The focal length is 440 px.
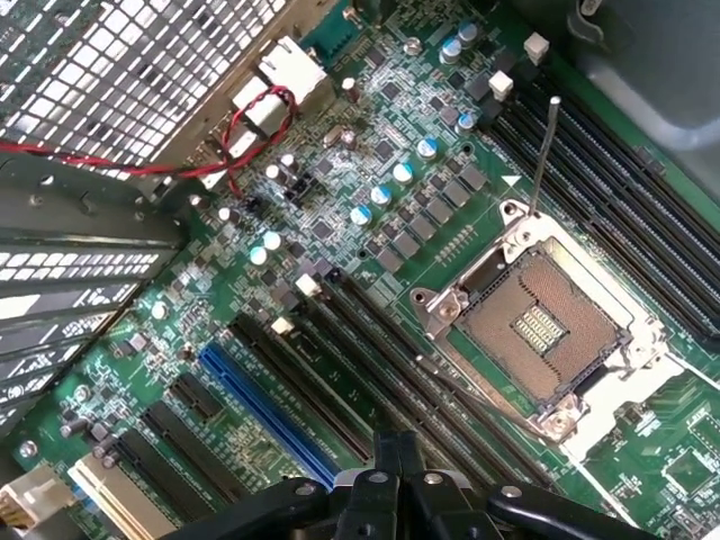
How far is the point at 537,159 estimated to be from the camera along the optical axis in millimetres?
194

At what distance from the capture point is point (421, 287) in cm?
20.3

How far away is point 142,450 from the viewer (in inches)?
8.33

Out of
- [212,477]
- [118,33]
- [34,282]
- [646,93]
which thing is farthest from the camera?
[212,477]

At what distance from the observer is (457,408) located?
20.4cm

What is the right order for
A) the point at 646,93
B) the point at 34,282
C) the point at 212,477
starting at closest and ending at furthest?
the point at 34,282
the point at 646,93
the point at 212,477

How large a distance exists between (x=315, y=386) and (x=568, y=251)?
13.0 centimetres

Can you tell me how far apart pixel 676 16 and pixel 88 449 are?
0.996 feet

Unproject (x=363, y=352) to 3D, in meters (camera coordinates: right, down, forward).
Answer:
(0.002, 0.036, 0.206)

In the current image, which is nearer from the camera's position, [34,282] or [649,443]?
[34,282]

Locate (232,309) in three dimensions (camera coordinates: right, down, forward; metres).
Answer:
(-0.061, 0.017, 0.212)

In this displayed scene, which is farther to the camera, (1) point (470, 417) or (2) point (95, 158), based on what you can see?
(1) point (470, 417)

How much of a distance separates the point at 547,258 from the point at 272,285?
0.126 metres

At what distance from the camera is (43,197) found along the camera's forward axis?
0.139m

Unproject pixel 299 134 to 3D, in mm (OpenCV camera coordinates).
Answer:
(-28, -66, 206)

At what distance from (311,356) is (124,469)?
0.395 feet

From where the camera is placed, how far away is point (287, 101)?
0.591 feet

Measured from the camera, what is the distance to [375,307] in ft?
0.656

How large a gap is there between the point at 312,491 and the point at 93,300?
14.5 centimetres

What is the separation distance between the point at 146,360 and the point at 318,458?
9.7cm

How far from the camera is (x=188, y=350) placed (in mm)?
213

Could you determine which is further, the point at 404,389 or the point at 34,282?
the point at 404,389

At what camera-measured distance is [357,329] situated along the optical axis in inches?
7.90
